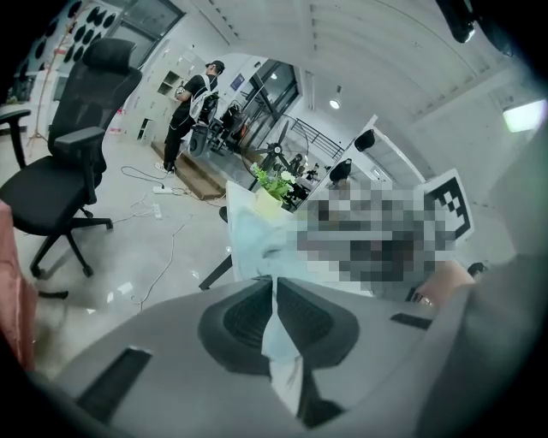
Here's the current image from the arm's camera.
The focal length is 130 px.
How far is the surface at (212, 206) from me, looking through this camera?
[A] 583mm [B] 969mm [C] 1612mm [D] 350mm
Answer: C
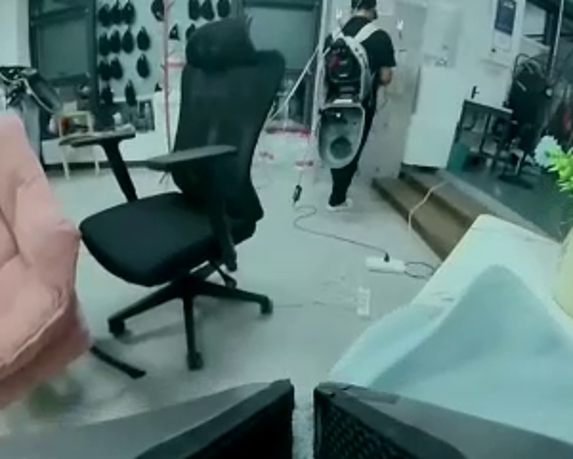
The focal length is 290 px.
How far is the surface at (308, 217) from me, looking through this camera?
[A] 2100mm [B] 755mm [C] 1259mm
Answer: A
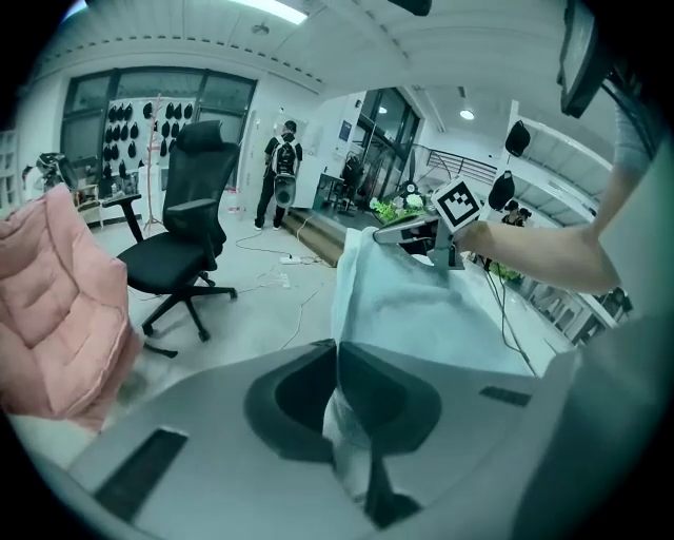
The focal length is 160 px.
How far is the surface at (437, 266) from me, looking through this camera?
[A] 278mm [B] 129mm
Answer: A
